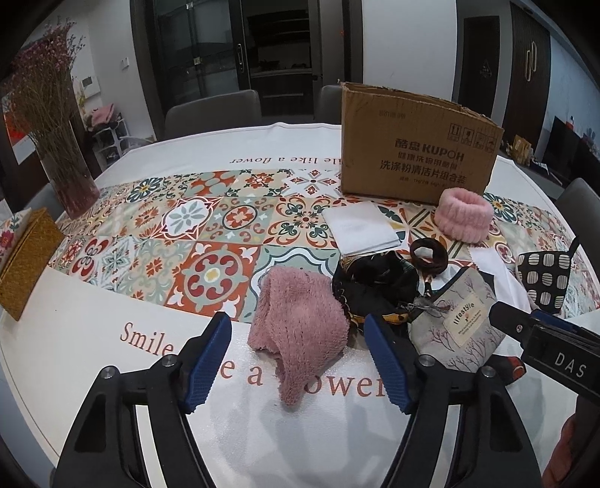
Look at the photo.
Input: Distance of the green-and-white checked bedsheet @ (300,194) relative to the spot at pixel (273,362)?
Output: Not found.
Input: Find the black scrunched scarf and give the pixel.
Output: (375,282)
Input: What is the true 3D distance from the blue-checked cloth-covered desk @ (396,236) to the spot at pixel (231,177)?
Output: Not in the image.
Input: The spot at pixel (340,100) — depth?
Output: 575 millimetres.
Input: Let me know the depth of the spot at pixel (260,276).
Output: 233 millimetres.
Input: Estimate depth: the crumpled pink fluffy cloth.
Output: 153 millimetres.
